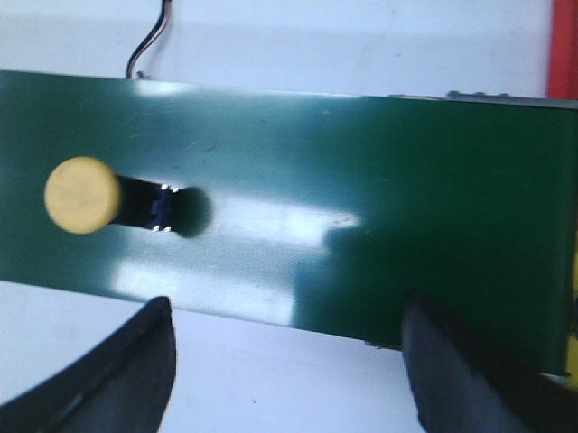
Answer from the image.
**Question:** what in-plane offset gets the end effector aligned with the yellow button at pixel x=83, y=194 in the wrist cam view
Answer in meters.
**Answer:** left: 0.078 m, then up: 0.017 m

